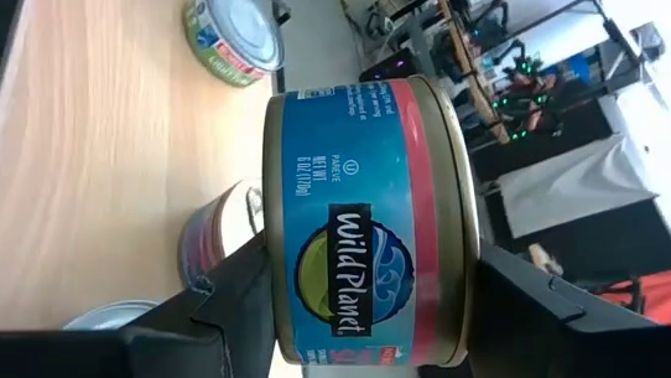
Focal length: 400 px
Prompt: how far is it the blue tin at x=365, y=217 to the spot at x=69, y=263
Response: 0.6 feet

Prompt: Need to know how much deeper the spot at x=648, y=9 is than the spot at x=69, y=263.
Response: 11.4 feet

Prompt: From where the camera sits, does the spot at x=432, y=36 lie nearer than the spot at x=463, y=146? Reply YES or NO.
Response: NO

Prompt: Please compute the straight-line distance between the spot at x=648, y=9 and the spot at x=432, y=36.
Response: 6.7 feet

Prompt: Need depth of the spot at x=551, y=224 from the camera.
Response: 13.1 feet

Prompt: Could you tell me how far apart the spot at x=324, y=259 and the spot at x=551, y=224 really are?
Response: 14.7 feet

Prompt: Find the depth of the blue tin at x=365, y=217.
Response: 0.3 feet

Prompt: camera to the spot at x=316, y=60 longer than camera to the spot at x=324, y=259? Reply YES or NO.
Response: YES

